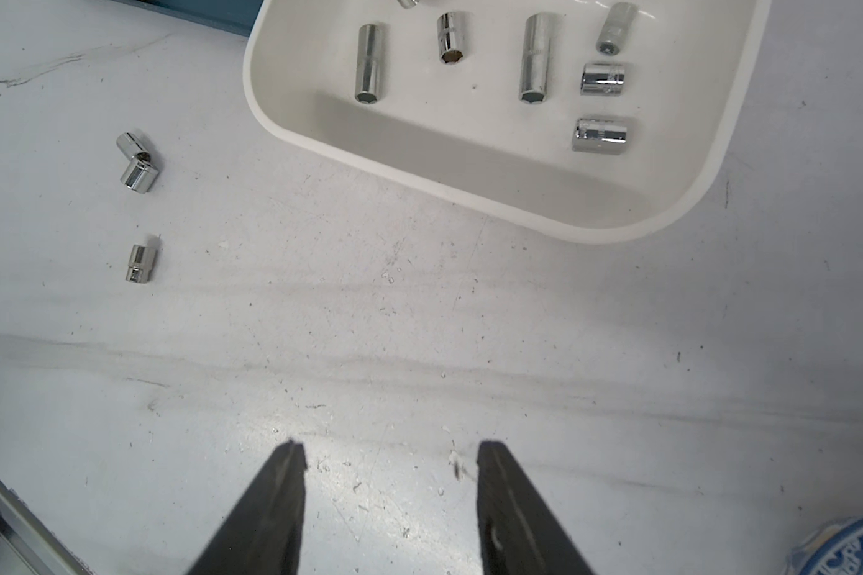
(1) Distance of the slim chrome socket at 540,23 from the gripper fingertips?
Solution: I'd put it at 253 millimetres.
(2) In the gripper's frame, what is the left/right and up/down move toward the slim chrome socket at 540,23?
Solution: It's 90 millimetres right and 78 millimetres up.
